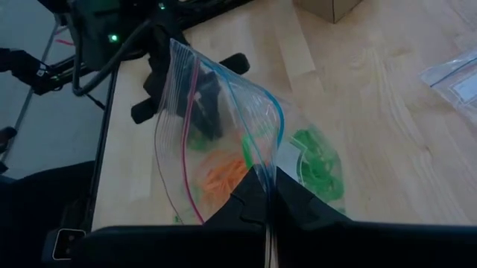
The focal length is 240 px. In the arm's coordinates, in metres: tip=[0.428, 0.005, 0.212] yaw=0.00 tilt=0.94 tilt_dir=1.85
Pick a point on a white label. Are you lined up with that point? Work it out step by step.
White label: pixel (466, 88)
Spot straight below the gripper: (313, 235)
Offset right in the picture ≈ 0.198 m
Offset up in the picture ≈ 0.148 m
Picture right, in the arm's axes = (cos(yaw), sin(yaw)) = (cos(0.00), sin(0.00)) = (1.000, 0.000)
Picture up, in the arm's axes = (-sin(yaw), cos(yaw)) = (0.000, 1.000)
Move = offset right * picture right + offset up * picture up = 0.198 * (1.000, 0.000) + 0.148 * (0.000, 1.000) = (0.198, 0.148) m
Target = tip + move = (0.428, 0.005) + (0.198, 0.148) = (0.626, 0.153) m
Distance to move = sqrt(0.198^2 + 0.148^2) = 0.247 m
Lined up (within 0.02 m)? 0.247 >= 0.02, so no
